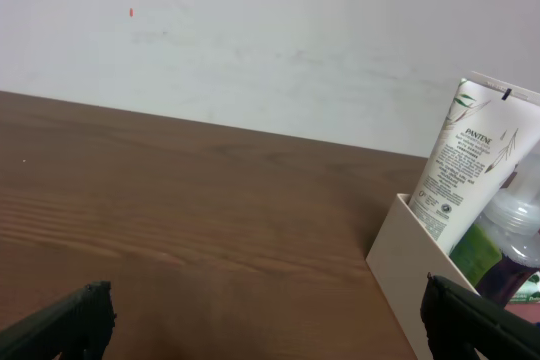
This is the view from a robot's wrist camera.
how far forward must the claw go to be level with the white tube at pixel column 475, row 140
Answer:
6.7 inches
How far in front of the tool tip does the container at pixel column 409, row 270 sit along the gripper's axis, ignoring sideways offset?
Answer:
5.9 inches
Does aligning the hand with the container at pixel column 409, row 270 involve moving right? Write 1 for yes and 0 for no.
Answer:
1
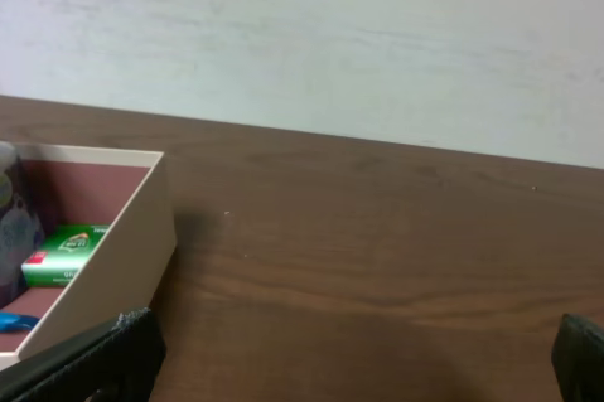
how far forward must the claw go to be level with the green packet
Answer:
7.2 inches
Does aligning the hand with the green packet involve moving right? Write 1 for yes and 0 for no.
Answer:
0
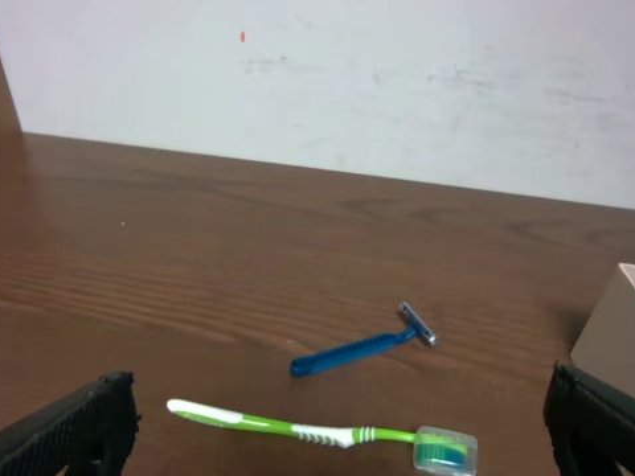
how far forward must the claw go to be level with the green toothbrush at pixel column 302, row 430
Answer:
4.4 inches
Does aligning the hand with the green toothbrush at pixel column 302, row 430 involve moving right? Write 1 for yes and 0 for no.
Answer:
0
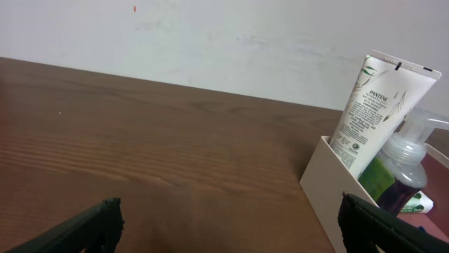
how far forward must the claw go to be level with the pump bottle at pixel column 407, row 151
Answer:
5.8 inches
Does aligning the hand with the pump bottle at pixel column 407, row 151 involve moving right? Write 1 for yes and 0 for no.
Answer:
1
